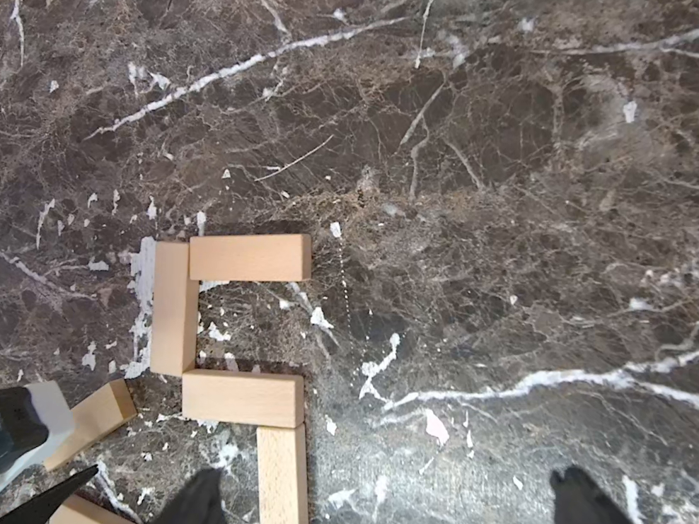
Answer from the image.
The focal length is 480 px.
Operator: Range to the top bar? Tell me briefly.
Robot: Roughly 328 mm.
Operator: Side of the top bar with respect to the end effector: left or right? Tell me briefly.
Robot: Left, judging by the image.
